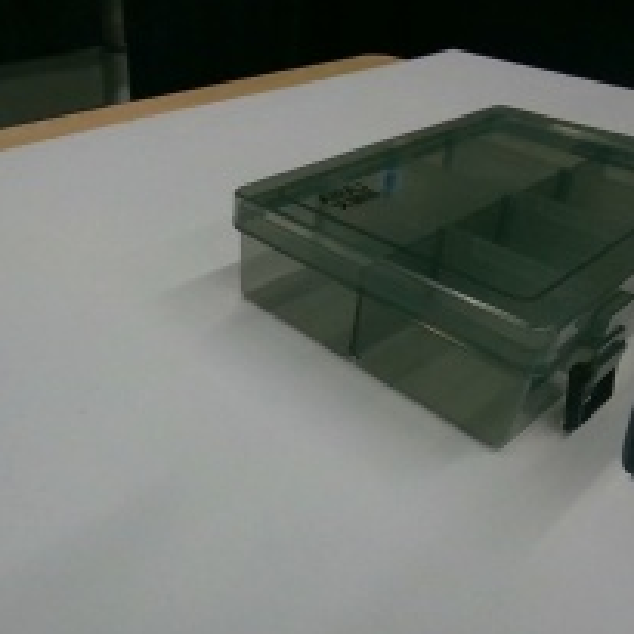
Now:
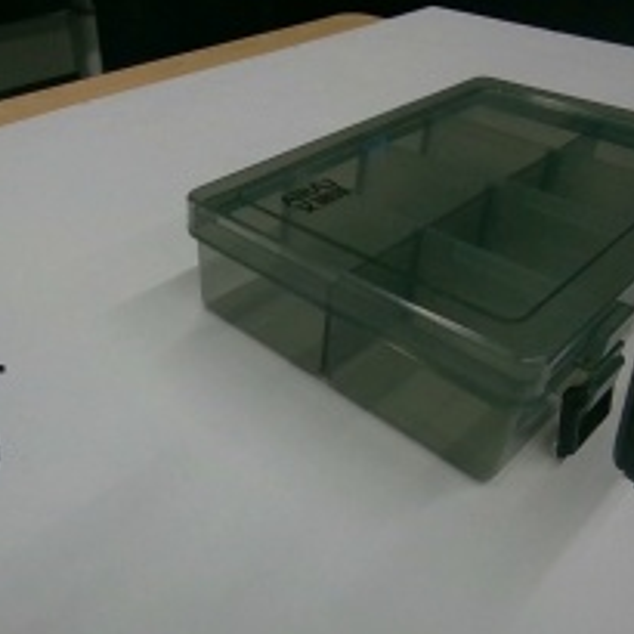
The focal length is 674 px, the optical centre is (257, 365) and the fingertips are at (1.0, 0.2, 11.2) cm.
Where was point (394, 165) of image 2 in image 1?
[419, 175]
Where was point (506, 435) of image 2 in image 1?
[518, 404]
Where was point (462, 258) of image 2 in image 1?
[480, 252]
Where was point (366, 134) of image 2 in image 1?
[395, 149]
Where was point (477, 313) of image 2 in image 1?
[494, 292]
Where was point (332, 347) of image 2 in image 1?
[361, 331]
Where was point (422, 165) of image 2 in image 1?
[444, 176]
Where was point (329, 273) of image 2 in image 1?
[364, 259]
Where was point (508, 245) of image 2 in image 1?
[521, 243]
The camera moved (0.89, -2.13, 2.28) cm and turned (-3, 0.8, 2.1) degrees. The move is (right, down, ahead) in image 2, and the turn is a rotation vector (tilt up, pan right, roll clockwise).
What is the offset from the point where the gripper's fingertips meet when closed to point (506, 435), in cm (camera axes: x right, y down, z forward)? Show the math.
In image 1: (518, 404)
Lens distortion: small
With the camera's turn undone = (518, 404) rotated by (3, -0.8, -2.1) degrees = (508, 359)
Parallax in y = 359 − 435 = -76 px
Pixels from centre = 359 − 365 = -6 px
Depth = (focal length × move down − pixels from centre × move ahead) / parallax = (674 × (-2.13) − (-6) × 2.28) / (-76) = (-1435.62 − (-13.68)) / (-76) = -1421.94 / (-76) = 18.7 cm
Right of the camera = (x − centre x) × depth / focal length = (506 − 257) × 18.7 / 674 = 6.9 cm
Down from the camera = (y − centre y) × depth / focal length = (435 − 365) × 18.7 / 674 = 1.9 cm
Offset = (right, down, depth) − fingertips = (6.9, 1.9, 18.7) − (1.0, 0.2, 11.2) = (5.9, 1.7, 7.5) cm
Is that point where the fingertips would close? no
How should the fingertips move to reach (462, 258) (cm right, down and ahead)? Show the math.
In image 1: (480, 252)
Lens distortion: small
With the camera's turn undone = (480, 252) rotated by (3, -0.8, -2.1) degrees = (467, 208)
Parallax in y = 208 − 258 = -50 px
Pixels from centre = 208 − 365 = -157 px
Depth = (focal length × move down − pixels from centre × move ahead) / parallax = (674 × (-2.13) − (-157) × 2.28) / (-50) = (-1435.62 − (-357.96)) / (-50) = -1077.66 / (-50) = 21.6 cm
Right of the camera = (x − centre x) × depth / focal length = (462 − 257) × 21.6 / 674 = 6.6 cm
Down from the camera = (y − centre y) × depth / focal length = (258 − 365) × 21.6 / 674 = -3.4 cm
Offset = (right, down, depth) − fingertips = (6.6, -3.4, 21.6) − (1.0, 0.2, 11.2) = (5.6, -3.6, 10.4) cm
Is that point where the fingertips would close? no
